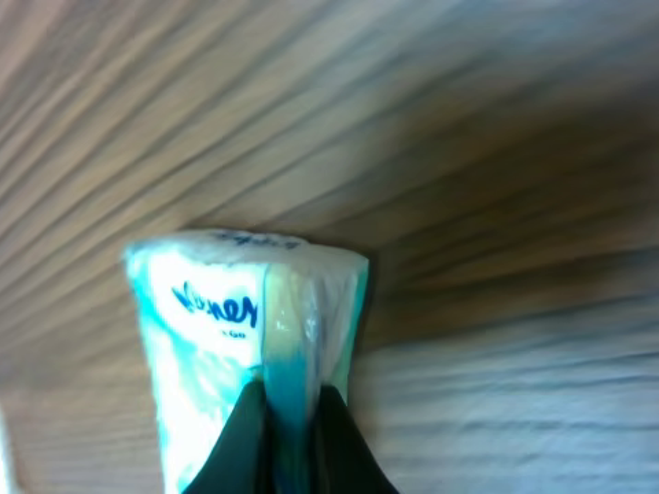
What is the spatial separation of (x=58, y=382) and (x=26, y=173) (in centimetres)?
7.6

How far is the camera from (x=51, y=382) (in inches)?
6.22

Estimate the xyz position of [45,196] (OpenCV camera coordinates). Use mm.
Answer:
(-87, -15, 132)

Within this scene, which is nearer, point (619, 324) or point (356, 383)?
point (619, 324)

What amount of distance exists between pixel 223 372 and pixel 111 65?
0.269 feet

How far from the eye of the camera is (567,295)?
0.294 ft

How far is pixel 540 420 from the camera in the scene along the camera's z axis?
99 mm

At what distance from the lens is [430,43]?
0.278ft

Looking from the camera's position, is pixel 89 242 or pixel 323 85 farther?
pixel 89 242

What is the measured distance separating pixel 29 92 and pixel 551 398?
0.156 meters

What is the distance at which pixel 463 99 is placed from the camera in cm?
8.6

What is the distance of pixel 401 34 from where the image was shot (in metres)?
0.086

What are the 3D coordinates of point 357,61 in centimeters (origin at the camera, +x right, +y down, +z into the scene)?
(0.6, -3.8, 9.0)

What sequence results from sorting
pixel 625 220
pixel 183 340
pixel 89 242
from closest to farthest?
pixel 625 220 → pixel 183 340 → pixel 89 242

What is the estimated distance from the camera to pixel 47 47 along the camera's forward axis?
0.379 ft

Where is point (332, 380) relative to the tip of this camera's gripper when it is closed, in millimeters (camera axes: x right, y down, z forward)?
(6, -5, 4)

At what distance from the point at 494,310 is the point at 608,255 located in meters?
0.023

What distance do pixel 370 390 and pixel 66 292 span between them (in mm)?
103

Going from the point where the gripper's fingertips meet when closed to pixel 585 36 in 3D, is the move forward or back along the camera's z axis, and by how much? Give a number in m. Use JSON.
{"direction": "back", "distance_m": 0.018}

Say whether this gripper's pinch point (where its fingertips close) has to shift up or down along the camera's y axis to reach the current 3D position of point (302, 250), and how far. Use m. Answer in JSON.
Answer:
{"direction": "up", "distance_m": 0.034}

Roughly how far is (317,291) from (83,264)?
3.49 inches

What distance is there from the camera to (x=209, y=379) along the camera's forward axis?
10.3 cm

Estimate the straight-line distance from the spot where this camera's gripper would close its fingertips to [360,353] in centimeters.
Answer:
2.1

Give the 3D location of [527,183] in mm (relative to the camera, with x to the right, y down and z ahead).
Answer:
(38, -12, 86)

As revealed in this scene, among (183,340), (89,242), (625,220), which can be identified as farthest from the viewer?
(89,242)

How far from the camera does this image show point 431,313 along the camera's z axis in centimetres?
10.0

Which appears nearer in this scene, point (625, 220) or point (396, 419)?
point (625, 220)
